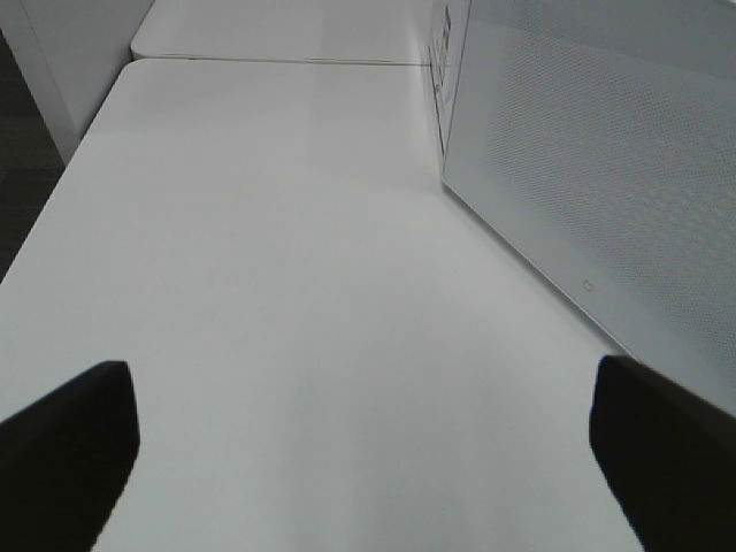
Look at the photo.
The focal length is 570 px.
depth from camera for the point at (334, 89)
Answer in mm. Roughly is fine. Reply in plain English.
=> Close to 643 millimeters.
What's the range from the camera to the point at (553, 82) (mm)? Roughly is fine. Reply in plain English.
=> 373 millimeters or so.
Find how much deeper the point at (415, 190) is than the point at (409, 327) in this image. Answer in mm. Roughly is fine. Reply in plain English.
=> The point at (415, 190) is 105 millimeters farther back.
In this picture, how far from the camera is the point at (633, 409) (mm)? Roughly is fine. Reply in plain English.
=> It's about 106 millimeters away.
Which is nearer to us in this shot, the point at (62, 85) or the point at (46, 248)? Reply in plain English.
=> The point at (46, 248) is in front.
